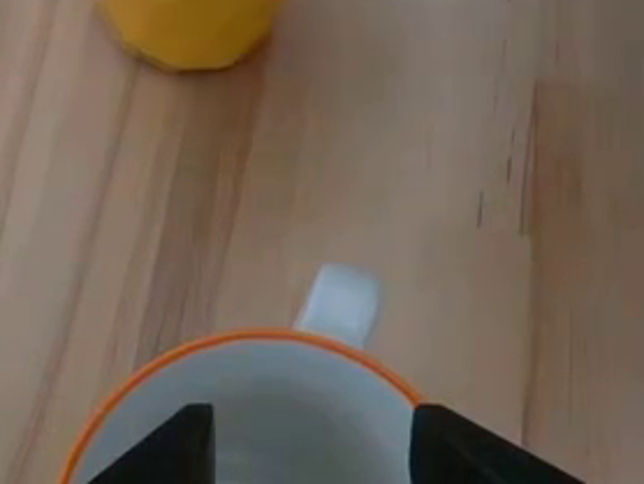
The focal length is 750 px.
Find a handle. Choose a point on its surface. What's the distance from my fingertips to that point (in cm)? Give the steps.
Where the fingertips would meet: at (328, 447), depth ≈ 11.0 cm
Handle: at (341, 304), depth ≈ 17.7 cm
Forward = object depth - fingertip depth = 17.7 - 11.0 = 6.7 cm
Right of the fingertips ≈ 0.9 cm
Down from the fingertips ≈ -2.2 cm
Distance = sqrt(forward^2 + right^2 + down^2) = sqrt(6.7^2 + 0.9^2 + (-2.2)^2) = 7.1 cm
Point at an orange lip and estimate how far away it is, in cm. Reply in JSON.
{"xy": [286, 334], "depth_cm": 16.0}
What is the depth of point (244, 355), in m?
0.16
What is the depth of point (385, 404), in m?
0.16
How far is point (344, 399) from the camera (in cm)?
16.0
